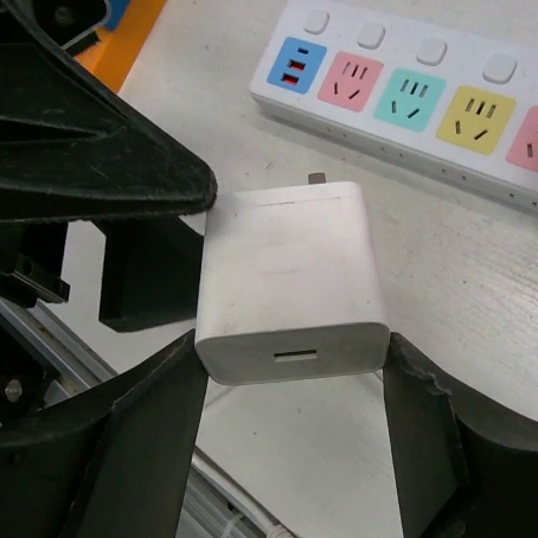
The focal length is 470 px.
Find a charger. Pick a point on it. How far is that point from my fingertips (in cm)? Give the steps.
Where the fingertips would meet: at (295, 343), depth ≈ 14.9 cm
Charger: at (293, 308), depth ≈ 12.5 cm
Forward = object depth - fingertip depth = 12.5 - 14.9 = -2.4 cm
Right of the fingertips ≈ 0.0 cm
Down from the fingertips ≈ -1.2 cm
Distance = √(forward² + right² + down²) = √((-2.4)² + 0.0² + (-1.2)²) = 2.7 cm
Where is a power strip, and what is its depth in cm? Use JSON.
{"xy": [474, 111], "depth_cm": 26.1}
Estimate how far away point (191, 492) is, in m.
0.341
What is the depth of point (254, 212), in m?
0.147
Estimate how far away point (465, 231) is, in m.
0.286
